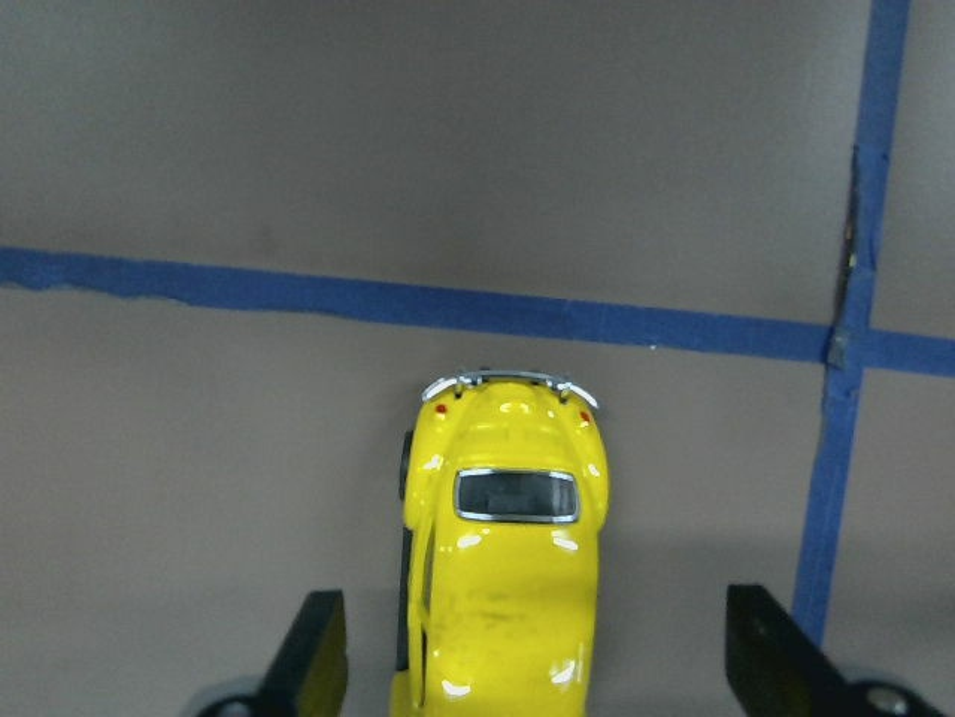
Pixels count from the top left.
- sideways move to the yellow beetle car at column 505, row 481: Left: 0.7 cm.
- the yellow beetle car at column 505, row 481 depth: 14.7 cm.
